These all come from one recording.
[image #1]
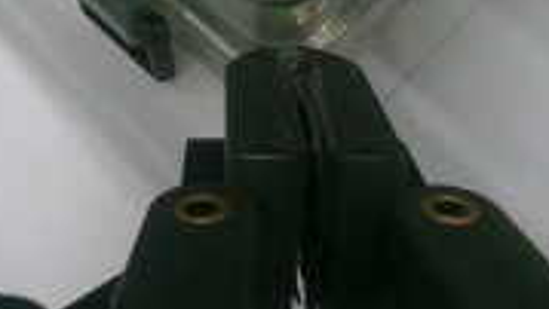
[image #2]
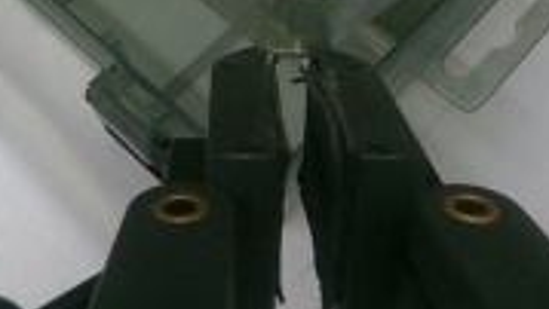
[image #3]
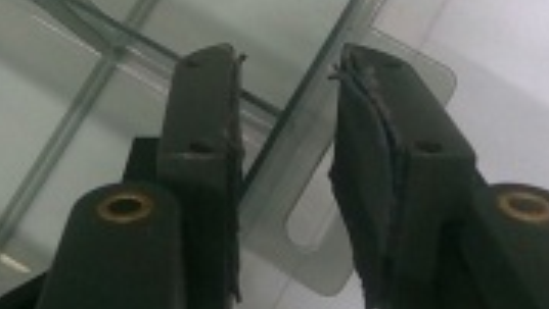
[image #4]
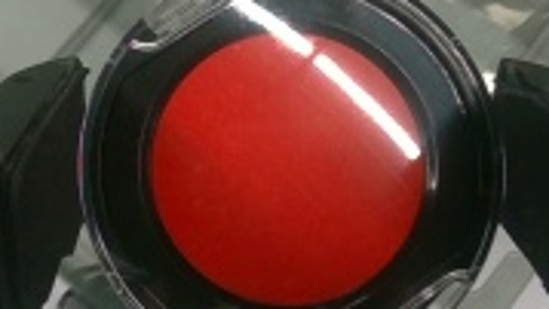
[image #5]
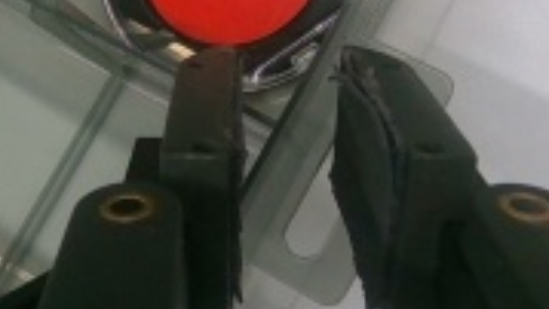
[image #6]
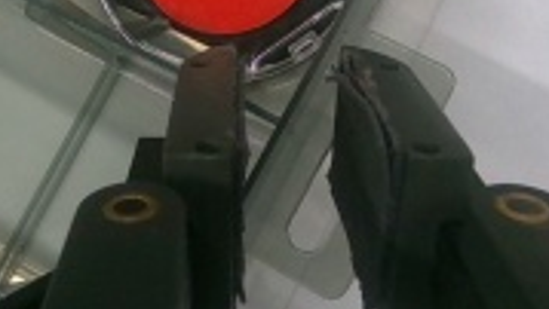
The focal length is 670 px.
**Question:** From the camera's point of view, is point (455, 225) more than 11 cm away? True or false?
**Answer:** False

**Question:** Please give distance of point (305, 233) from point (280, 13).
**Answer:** Approx. 4.6 cm

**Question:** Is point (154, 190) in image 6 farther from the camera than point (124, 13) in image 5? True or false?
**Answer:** False

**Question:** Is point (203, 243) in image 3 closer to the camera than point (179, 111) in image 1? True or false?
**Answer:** True

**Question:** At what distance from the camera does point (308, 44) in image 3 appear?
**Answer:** Approx. 14.5 cm

